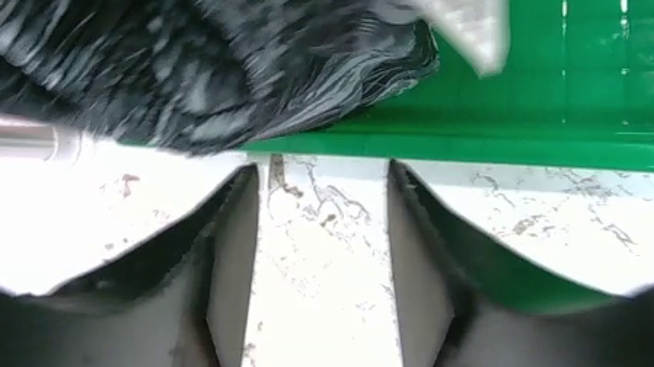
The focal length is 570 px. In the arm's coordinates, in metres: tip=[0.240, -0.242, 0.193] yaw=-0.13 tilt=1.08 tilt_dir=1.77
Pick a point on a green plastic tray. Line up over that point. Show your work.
Green plastic tray: pixel (648, 56)
Going straight down, the gripper lands at: (506, 171)
Error right in the picture ≈ 0.070 m
Error up in the picture ≈ 0.054 m
Picture right, in the arm's axes = (cos(yaw), sin(yaw)) = (cos(-0.13), sin(-0.13)) = (0.992, -0.130)
Picture up, in the arm's axes = (-sin(yaw), cos(yaw)) = (0.130, 0.992)
Move = error right × picture right + error up × picture up = 0.070 × (0.992, -0.130) + 0.054 × (0.130, 0.992) = (0.076, 0.044) m
Goal = tip + move = (0.240, -0.242) + (0.076, 0.044) = (0.316, -0.198) m
Length of the move = √(0.076² + 0.044²) = 0.088 m
Lined up before moving (within 0.02 m)? 0.088 ≥ 0.02, so no
